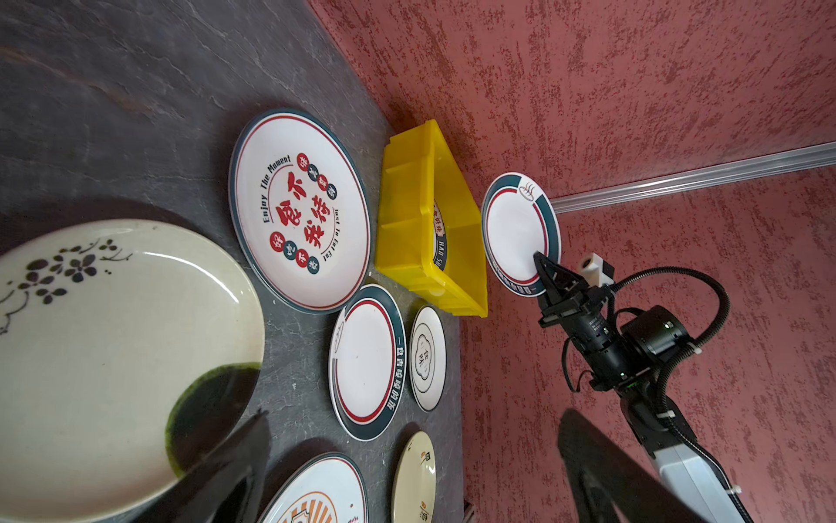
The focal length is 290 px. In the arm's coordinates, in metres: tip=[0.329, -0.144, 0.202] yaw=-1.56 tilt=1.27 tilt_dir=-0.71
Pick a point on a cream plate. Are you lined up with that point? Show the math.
Cream plate: at (132, 322)
Going straight down, the gripper lands at: (110, 405)
Gap right in the image ~ -0.001 m
Gap up in the image ~ 0.045 m
Image right, in the arm's axes = (cos(yaw), sin(yaw)) = (cos(-1.56), sin(-1.56)) = (0.011, -1.000)
Image up, in the arm's axes = (-sin(yaw), cos(yaw)) = (1.000, 0.011)
Move = gap right * image right + gap up * image up = -0.001 * (0.011, -1.000) + 0.045 * (1.000, 0.011) = (0.045, 0.001) m
New position = tip + move = (0.329, -0.144) + (0.045, 0.001) = (0.374, -0.143) m
Length of the move = sqrt(0.045**2 + 0.001**2) = 0.045 m
Lined up (within 0.02 m)? 0.045 >= 0.02, so no
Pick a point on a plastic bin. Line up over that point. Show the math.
Plastic bin: at (422, 175)
Going straight down, the gripper lands at: (110, 405)
Gap right in the image ~ 0.250 m
Gap up in the image ~ 0.272 m
Image right, in the arm's axes = (cos(yaw), sin(yaw)) = (cos(-1.56), sin(-1.56)) = (0.011, -1.000)
Image up, in the arm's axes = (-sin(yaw), cos(yaw)) = (1.000, 0.011)
Move = gap right * image right + gap up * image up = 0.250 * (0.011, -1.000) + 0.272 * (1.000, 0.011) = (0.275, -0.247) m
New position = tip + move = (0.329, -0.144) + (0.275, -0.247) = (0.604, -0.391) m
Length of the move = sqrt(0.275**2 + (-0.247)**2) = 0.370 m
Lined up already (within 0.02 m)? 0.370 >= 0.02, so no
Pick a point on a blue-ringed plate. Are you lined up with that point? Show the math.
Blue-ringed plate: at (520, 229)
Going straight down, the gripper lands at: (110, 405)
Gap right in the image ~ 0.378 m
Gap up in the image ~ 0.219 m
Image right, in the arm's axes = (cos(yaw), sin(yaw)) = (cos(-1.56), sin(-1.56)) = (0.011, -1.000)
Image up, in the arm's axes = (-sin(yaw), cos(yaw)) = (1.000, 0.011)
Move = gap right * image right + gap up * image up = 0.378 * (0.011, -1.000) + 0.219 * (1.000, 0.011) = (0.223, -0.376) m
New position = tip + move = (0.329, -0.144) + (0.223, -0.376) = (0.552, -0.520) m
Length of the move = sqrt(0.223**2 + (-0.376)**2) = 0.437 m
Lined up (within 0.02 m)? 0.437 >= 0.02, so no
